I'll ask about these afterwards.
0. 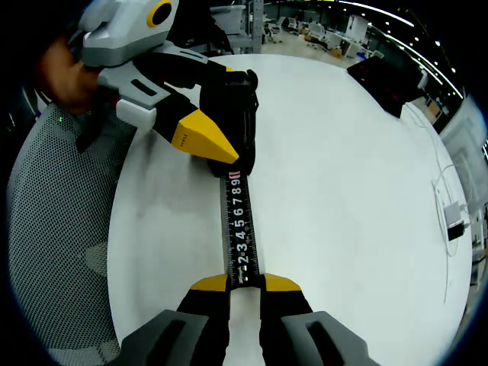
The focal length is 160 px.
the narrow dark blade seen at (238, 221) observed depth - 12.2 cm
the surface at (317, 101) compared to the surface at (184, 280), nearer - The surface at (184, 280)
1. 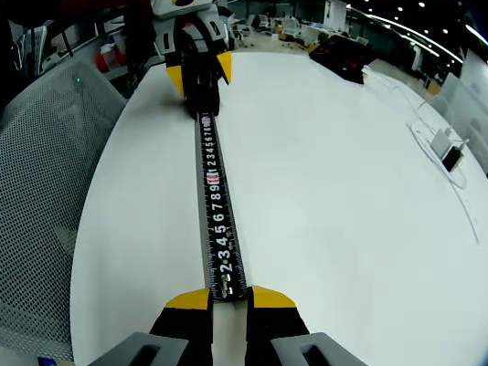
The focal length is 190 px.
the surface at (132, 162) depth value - 20.3 cm
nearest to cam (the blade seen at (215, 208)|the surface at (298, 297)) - The surface at (298, 297)
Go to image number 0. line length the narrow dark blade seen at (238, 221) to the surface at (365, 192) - 16.0 cm
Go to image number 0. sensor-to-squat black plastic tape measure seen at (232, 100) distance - 11.5 cm
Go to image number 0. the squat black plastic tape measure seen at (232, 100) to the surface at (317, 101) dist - 19.4 cm
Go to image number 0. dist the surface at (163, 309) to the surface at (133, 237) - 8.1 cm
